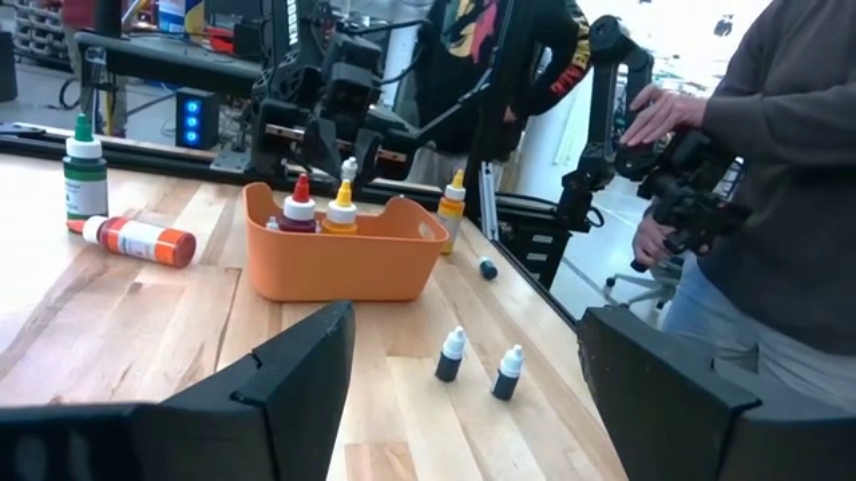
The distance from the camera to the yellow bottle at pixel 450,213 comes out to 657 mm.
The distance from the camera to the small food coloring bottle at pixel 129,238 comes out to 426 mm.
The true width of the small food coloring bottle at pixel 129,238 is 35 mm.
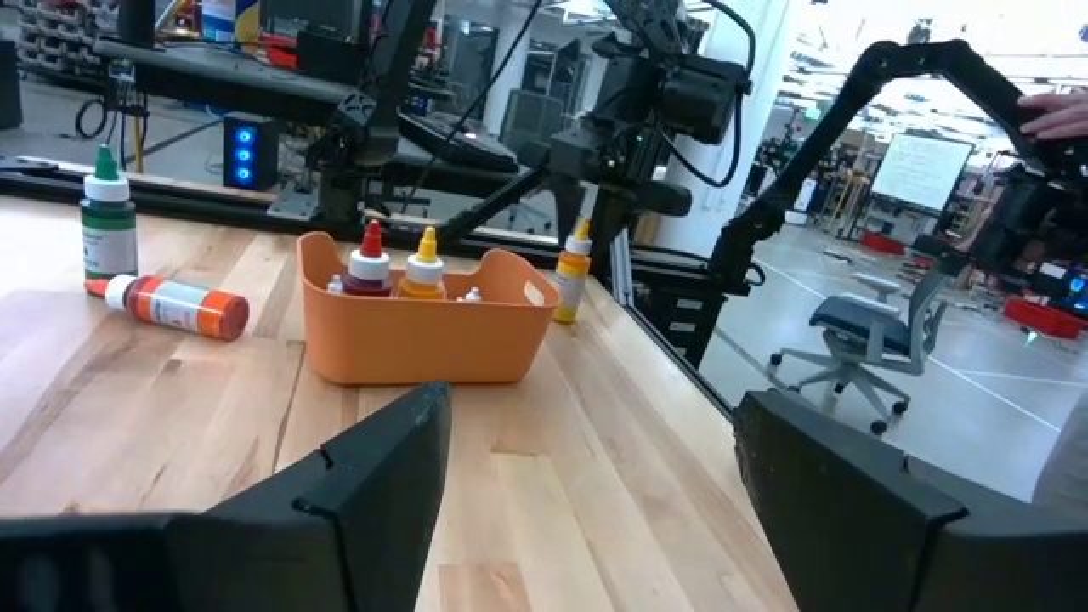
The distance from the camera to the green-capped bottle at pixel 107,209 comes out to 443 mm.
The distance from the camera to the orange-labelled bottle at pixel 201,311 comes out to 425 mm.
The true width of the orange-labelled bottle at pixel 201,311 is 35 mm.
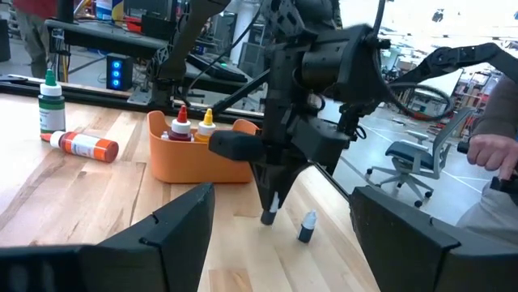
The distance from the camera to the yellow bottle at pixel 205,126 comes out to 444 mm.
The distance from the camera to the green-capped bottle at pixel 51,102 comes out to 444 mm.
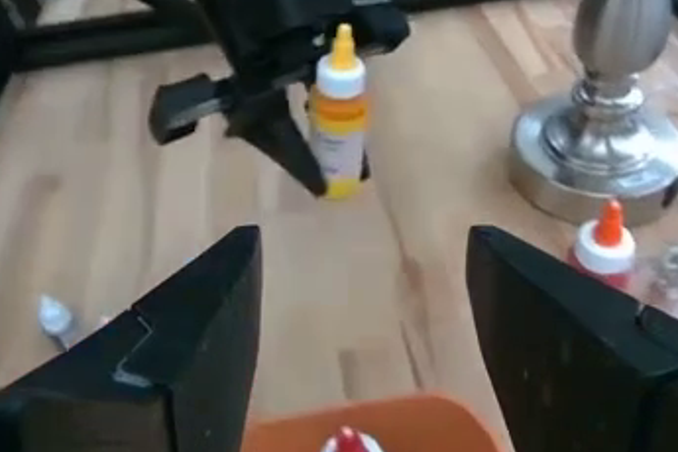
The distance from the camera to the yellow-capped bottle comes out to 366 mm.
